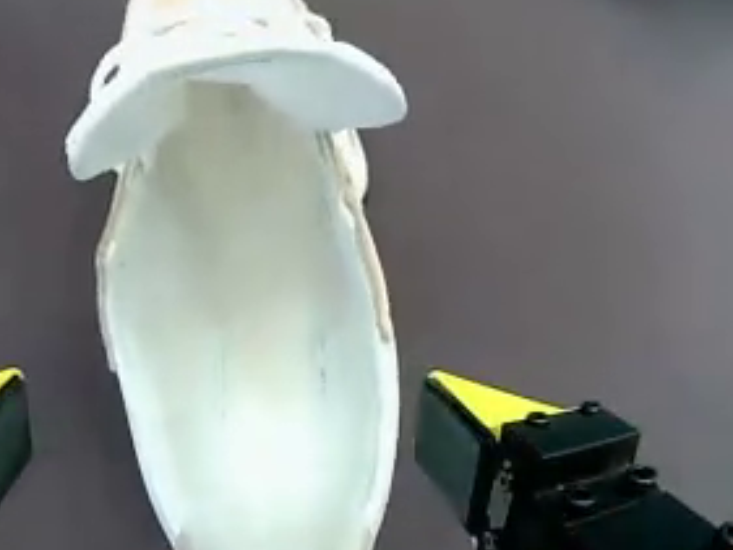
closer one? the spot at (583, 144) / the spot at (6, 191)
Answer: The spot at (6, 191).
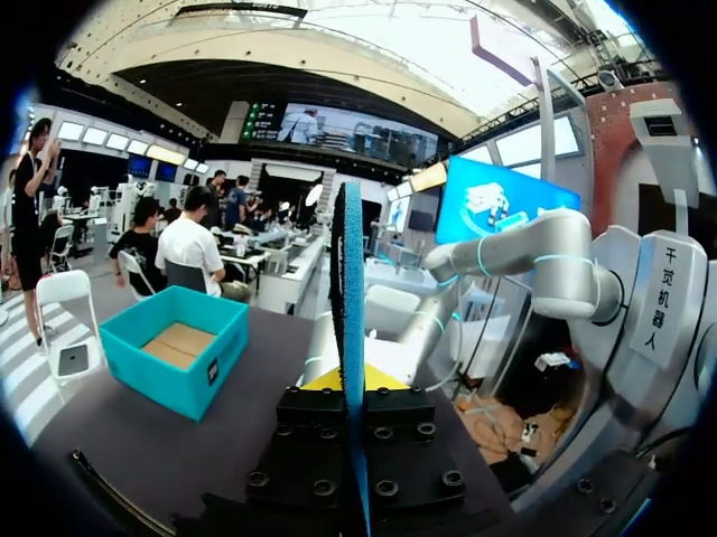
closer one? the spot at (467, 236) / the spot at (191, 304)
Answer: The spot at (191, 304).
